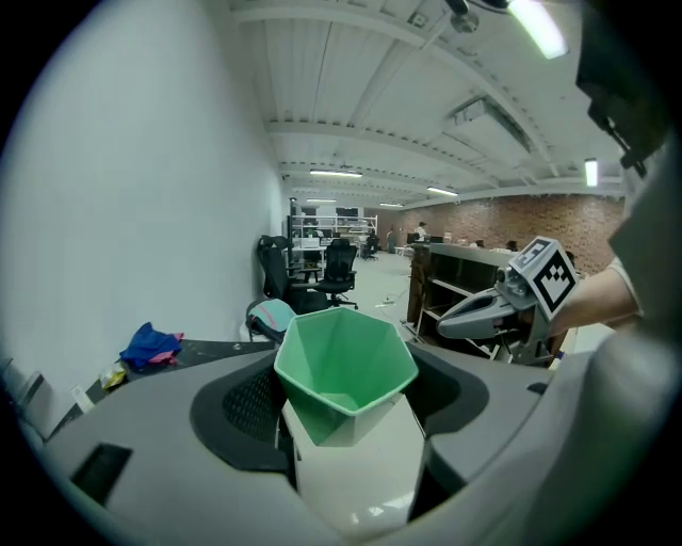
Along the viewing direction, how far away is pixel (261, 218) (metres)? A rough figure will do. 2.2
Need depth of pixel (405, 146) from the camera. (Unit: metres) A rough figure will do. 2.4
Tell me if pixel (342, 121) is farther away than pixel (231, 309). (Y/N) Y
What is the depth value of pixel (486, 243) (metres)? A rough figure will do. 3.9
